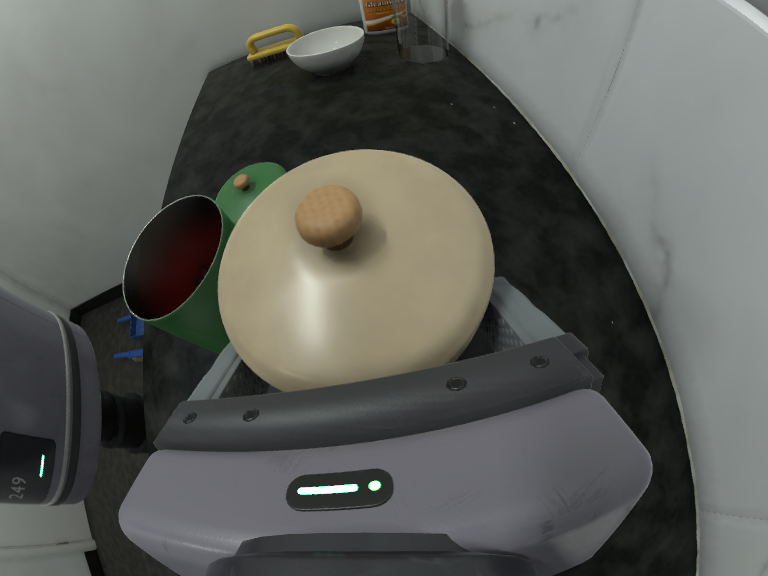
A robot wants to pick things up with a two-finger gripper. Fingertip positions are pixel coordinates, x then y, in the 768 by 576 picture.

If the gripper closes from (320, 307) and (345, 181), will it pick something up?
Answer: Yes

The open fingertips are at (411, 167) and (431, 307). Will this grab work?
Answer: No

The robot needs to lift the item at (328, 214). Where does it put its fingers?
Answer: [[280, 264], [394, 211]]

